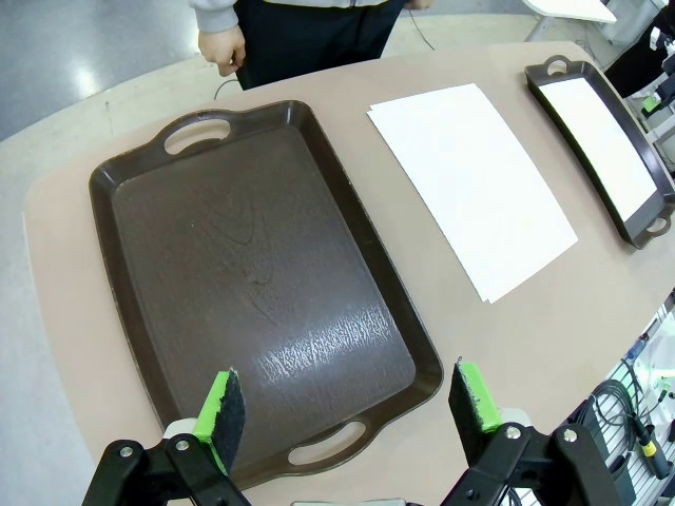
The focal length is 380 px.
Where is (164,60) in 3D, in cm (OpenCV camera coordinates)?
(-79.4, -90.4, 146.4)

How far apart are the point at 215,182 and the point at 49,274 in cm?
23.4

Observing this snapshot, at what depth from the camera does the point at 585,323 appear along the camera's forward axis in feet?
1.547

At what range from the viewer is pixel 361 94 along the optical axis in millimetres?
510

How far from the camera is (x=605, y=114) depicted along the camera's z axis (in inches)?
24.91

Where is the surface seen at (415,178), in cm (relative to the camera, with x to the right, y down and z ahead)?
(10.1, -10.2, 48.1)

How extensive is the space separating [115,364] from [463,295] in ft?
1.338

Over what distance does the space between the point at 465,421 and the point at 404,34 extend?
7.326 feet

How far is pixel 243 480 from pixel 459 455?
0.793 ft

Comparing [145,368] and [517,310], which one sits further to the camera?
[517,310]

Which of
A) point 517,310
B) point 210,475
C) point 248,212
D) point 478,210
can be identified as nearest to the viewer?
point 210,475

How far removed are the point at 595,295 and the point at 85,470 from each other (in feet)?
5.003

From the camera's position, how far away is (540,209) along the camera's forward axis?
51.3 cm

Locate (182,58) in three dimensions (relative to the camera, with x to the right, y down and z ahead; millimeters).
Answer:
(-707, -913, 1489)

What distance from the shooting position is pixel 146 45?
147.8cm

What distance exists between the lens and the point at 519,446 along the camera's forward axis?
0.277 ft

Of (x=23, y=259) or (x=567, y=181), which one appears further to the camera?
(x=23, y=259)

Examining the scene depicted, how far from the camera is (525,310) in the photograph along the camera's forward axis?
457 mm

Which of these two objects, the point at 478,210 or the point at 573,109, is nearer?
the point at 478,210

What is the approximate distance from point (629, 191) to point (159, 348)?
2.647 feet

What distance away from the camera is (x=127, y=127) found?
1362mm

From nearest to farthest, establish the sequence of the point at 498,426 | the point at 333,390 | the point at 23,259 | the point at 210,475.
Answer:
1. the point at 210,475
2. the point at 498,426
3. the point at 333,390
4. the point at 23,259

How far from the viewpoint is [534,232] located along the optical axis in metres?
0.496
